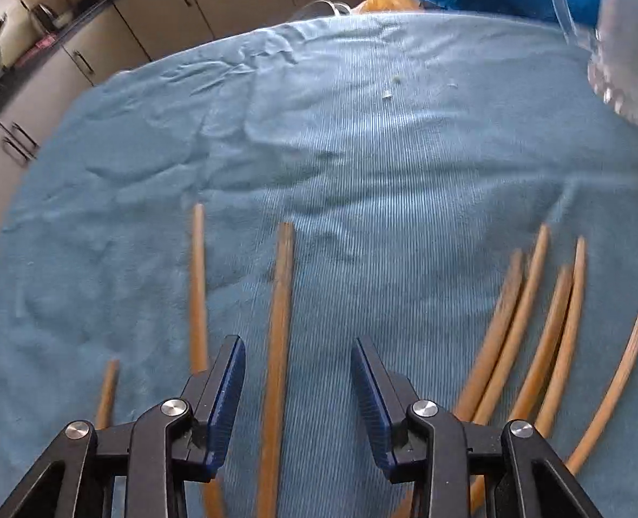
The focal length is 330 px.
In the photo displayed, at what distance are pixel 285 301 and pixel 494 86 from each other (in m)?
0.197

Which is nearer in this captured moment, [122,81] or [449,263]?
[449,263]

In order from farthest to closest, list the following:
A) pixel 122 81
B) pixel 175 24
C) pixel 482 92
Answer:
pixel 175 24 → pixel 122 81 → pixel 482 92

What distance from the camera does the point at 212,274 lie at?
0.525 ft

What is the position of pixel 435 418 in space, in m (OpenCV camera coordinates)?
(0.031, 0.041, 0.076)

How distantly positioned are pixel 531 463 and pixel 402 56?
25.7cm

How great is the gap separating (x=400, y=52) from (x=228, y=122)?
0.472ft

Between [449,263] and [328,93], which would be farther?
[328,93]

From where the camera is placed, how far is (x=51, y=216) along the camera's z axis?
0.224 m

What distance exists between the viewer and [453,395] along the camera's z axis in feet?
0.374

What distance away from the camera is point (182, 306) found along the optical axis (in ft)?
0.510

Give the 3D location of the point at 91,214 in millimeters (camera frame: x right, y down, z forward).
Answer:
(-173, -34, 208)

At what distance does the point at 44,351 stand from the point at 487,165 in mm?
298

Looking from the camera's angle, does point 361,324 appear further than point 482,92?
No

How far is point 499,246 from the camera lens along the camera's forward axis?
0.136 meters

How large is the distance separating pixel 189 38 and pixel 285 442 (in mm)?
1506

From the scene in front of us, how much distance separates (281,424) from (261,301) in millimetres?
56

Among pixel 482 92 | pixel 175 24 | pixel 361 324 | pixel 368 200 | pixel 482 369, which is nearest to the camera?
pixel 482 369

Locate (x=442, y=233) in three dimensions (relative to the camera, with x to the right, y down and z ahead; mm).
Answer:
(57, -11, 145)

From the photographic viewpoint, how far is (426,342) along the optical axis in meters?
0.126

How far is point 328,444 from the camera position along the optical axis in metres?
0.116

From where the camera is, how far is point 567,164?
14.6 centimetres

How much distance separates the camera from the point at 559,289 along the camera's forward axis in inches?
4.66
